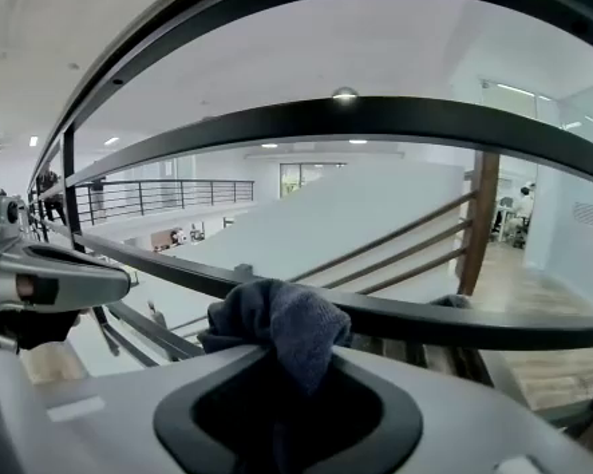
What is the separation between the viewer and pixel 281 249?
186.2 centimetres

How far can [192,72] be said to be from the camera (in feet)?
11.38

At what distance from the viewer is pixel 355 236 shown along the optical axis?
1.57m

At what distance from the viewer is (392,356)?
3.683ft

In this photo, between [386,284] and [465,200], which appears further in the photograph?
[386,284]

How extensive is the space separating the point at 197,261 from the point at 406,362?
239.4 centimetres

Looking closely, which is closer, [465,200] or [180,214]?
[465,200]

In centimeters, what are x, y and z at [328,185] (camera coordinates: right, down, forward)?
(25.9, -41.8, 159.4)

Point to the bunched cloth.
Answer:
(279, 316)

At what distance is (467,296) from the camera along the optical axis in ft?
4.02

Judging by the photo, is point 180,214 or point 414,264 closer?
point 414,264

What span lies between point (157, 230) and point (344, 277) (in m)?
4.89

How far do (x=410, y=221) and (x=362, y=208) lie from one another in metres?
0.38

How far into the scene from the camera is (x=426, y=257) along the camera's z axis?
1.38m

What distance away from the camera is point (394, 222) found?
1.44m

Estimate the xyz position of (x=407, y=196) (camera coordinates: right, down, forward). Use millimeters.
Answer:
(820, -306, 1372)

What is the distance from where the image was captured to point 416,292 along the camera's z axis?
1436mm

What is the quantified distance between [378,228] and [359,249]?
0.728ft
